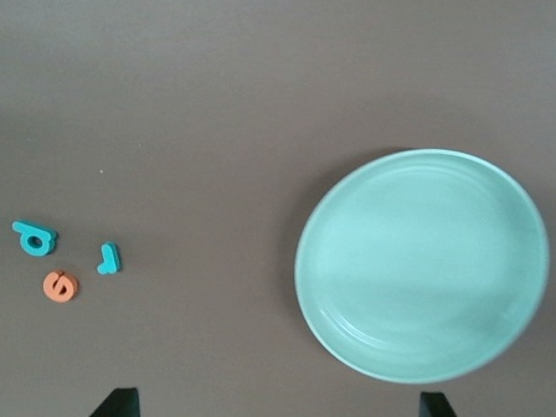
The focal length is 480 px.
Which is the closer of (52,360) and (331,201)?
(331,201)

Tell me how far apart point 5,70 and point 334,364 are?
0.356 m

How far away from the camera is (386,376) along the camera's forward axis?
396 mm

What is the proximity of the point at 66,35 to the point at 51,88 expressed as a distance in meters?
0.041

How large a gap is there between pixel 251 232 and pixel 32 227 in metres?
0.176

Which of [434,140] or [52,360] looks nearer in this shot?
[434,140]

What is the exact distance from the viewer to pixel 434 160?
35.7 cm

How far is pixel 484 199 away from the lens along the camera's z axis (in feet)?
1.206

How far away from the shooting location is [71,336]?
0.436 metres

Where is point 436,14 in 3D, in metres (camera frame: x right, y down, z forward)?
(0.115, -0.141, 0.345)

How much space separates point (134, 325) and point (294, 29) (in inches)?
11.09

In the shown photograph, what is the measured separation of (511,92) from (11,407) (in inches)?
20.46

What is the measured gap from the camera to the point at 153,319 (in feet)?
1.396

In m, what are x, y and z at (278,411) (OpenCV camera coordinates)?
(0.001, 0.190, 0.441)

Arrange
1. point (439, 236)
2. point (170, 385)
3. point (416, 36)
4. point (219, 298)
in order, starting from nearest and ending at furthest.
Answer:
point (416, 36) < point (439, 236) < point (219, 298) < point (170, 385)

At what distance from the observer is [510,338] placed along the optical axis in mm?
379

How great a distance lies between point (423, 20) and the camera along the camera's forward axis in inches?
13.67

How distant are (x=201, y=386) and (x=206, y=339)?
0.050 meters

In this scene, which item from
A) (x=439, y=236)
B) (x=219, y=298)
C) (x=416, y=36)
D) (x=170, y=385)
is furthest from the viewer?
(x=170, y=385)

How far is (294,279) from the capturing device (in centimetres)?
40.6

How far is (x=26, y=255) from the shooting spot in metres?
0.418

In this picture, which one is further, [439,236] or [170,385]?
[170,385]

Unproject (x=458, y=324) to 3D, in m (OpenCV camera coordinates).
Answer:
(0.156, 0.100, 0.398)
